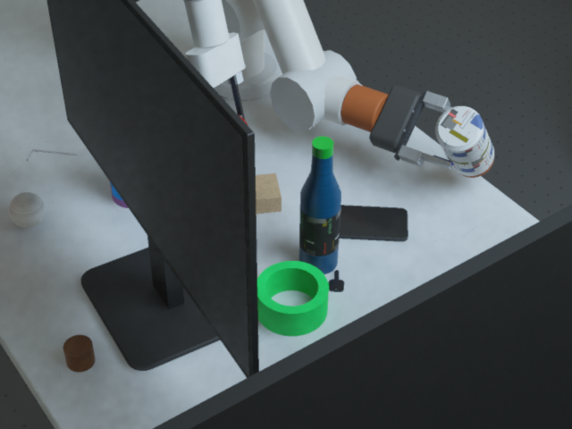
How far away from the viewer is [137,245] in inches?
62.63

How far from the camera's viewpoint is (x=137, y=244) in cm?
159.2

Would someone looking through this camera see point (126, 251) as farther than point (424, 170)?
No

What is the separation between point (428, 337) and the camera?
110.7 cm

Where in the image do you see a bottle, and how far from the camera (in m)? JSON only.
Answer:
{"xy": [320, 210], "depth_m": 1.456}

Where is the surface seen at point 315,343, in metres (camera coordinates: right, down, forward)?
(0.030, 0.129, 1.012)

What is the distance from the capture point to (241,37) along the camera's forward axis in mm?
1783

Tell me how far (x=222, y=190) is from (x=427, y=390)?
0.344 meters

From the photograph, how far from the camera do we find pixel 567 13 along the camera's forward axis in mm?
3742

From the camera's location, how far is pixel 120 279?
1.521 metres

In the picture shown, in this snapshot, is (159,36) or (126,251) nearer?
(159,36)

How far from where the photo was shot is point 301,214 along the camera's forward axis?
1.487 m

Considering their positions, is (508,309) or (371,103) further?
(371,103)

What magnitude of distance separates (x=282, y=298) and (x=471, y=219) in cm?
35.1

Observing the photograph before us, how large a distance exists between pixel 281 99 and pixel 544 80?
1.947 m

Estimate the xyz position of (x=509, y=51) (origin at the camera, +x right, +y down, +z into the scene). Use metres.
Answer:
(0.783, -0.570, 3.552)

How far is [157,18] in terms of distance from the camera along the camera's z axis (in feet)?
6.872

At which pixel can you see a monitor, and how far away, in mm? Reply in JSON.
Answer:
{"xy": [165, 186], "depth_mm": 1244}

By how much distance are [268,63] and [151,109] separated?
75.0 centimetres
